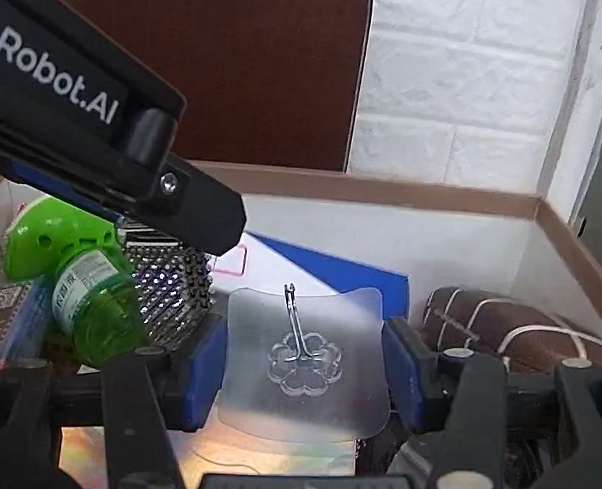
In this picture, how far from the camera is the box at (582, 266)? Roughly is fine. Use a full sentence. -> From the look of it, the box at (582, 266) is 23 cm from the camera.
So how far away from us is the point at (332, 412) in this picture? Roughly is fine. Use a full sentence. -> In this image, the depth of the point at (332, 412) is roughly 14 cm.
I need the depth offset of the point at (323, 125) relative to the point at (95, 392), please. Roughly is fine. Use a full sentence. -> The distance from the camera to the point at (323, 125) exceeds that to the point at (95, 392) by 32 cm.
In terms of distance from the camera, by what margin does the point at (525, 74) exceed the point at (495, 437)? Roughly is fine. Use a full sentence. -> Subtracting the depth of the point at (495, 437) from that of the point at (525, 74) gives 37 cm.
